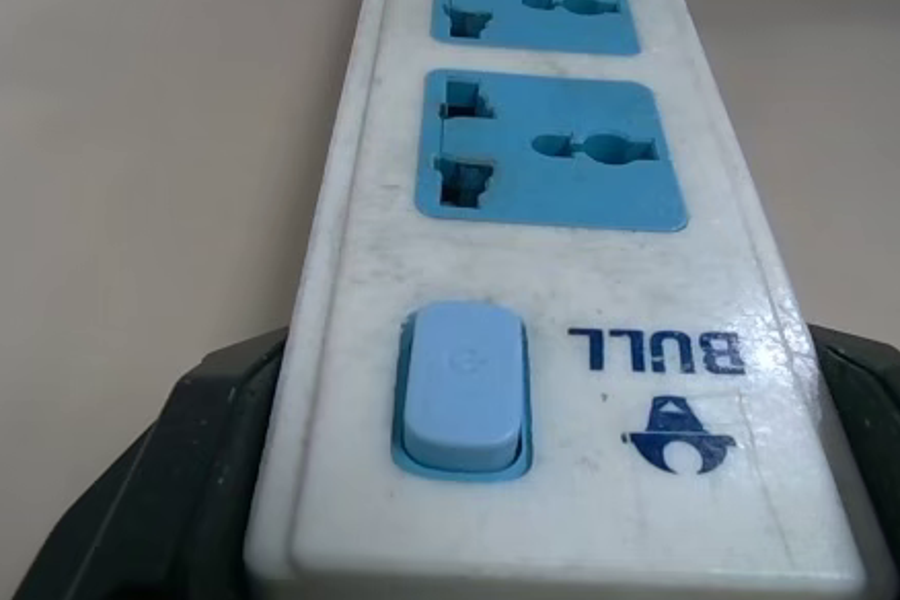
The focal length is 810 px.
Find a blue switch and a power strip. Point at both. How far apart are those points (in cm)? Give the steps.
Blue switch: pixel (463, 375), depth: about 7.6 cm
Power strip: pixel (559, 479), depth: about 7.2 cm
Offset across the image: about 1.2 cm
Depth offset = 7.6 - 7.2 = 0.4 cm
Total distance = sqrt(offset across the image^2 + depth offset^2) = sqrt(1.2^2 + 0.4^2) = 1.3 cm
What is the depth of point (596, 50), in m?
0.13
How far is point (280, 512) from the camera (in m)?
0.07
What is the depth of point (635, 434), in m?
0.08
